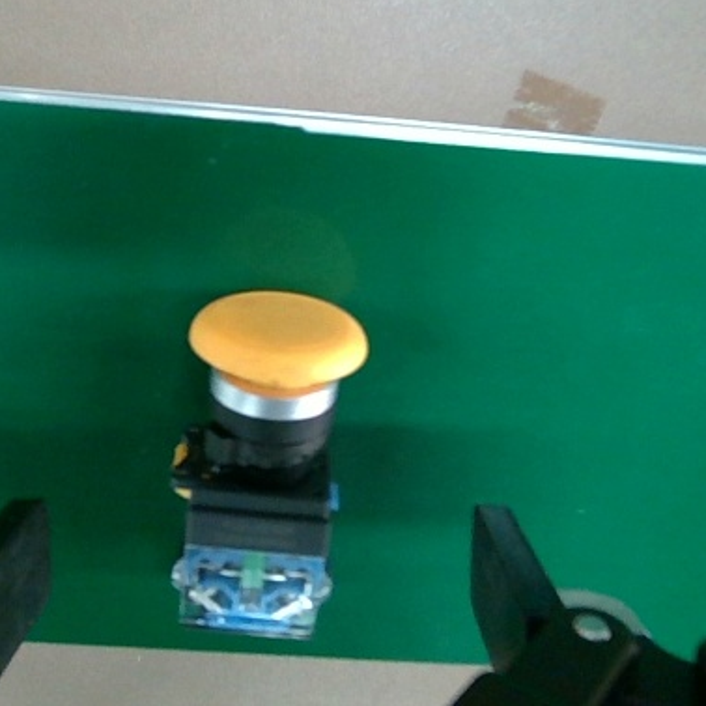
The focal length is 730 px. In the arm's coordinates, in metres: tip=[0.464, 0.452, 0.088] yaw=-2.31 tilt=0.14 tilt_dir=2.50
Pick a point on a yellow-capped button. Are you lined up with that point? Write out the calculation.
Yellow-capped button: pixel (277, 338)
Going straight down, the gripper lands at: (267, 523)
Offset right in the picture: about 0.003 m
Offset up in the picture: about 0.042 m
Picture right, in the arm's axes = (cos(yaw), sin(yaw)) = (cos(-2.31), sin(-2.31)) = (-0.674, -0.739)
Picture up, in the arm's axes = (-sin(yaw), cos(yaw)) = (0.739, -0.674)
Move = offset right * picture right + offset up * picture up = 0.003 * (-0.674, -0.739) + 0.042 * (0.739, -0.674) = (0.029, -0.031) m
New position = tip + move = (0.464, 0.452) + (0.029, -0.031) = (0.493, 0.421) m
Distance to move = sqrt(0.029^2 + (-0.031)^2) = 0.042 m
Lined up (within 0.02 m)? 0.042 >= 0.02, so no
